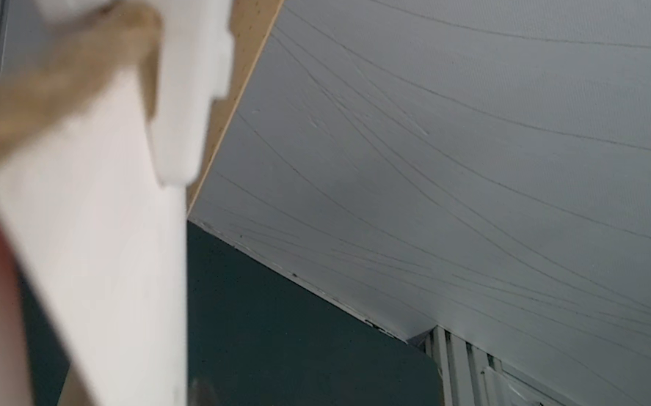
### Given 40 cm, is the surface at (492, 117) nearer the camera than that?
No

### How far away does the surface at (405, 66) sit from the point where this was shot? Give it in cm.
56.4 cm

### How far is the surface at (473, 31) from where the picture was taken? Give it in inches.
21.2 in

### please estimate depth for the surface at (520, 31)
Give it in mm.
535 mm

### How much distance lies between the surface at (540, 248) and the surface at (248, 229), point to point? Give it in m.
0.344 m

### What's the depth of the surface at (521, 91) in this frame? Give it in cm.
56.6 cm

